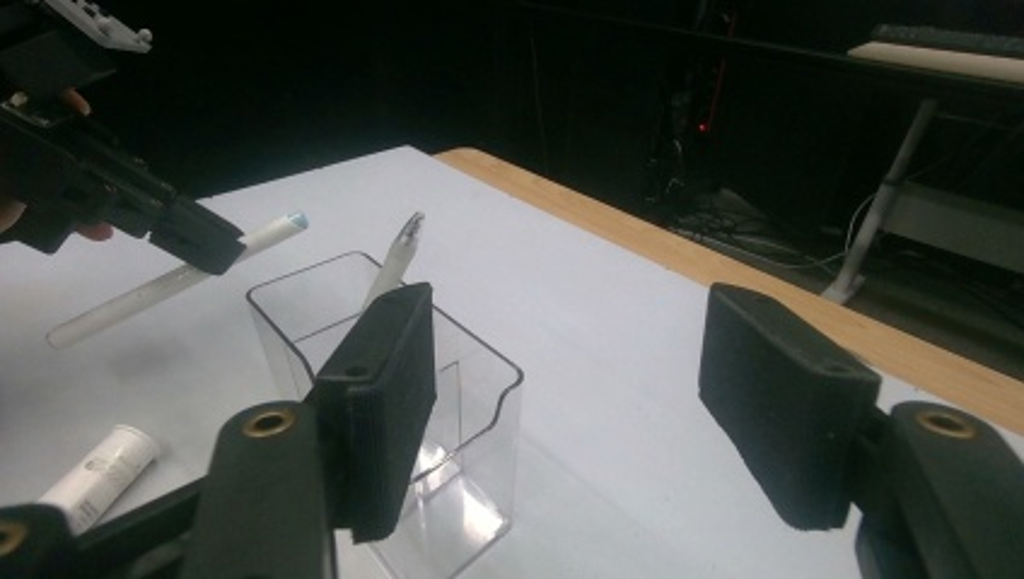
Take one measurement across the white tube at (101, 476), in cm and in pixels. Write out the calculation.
True size ≈ 2.4 cm
Edges: (84, 459), (120, 495)
Size in the image = √((120 − 84)² + (495 − 459)²) = 51 px
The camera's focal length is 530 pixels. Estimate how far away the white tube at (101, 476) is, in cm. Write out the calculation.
Depth = focal length × true size ÷ size in the image = 530 × 2.4 ÷ 51 = 24.9 cm
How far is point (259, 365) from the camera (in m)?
0.345
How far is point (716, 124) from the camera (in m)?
2.024
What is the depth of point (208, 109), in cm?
89.1
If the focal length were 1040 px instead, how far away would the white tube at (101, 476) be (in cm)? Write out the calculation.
Depth = focal length × true size ÷ size in the image = 1040 × 2.4 ÷ 51 = 48.9 cm
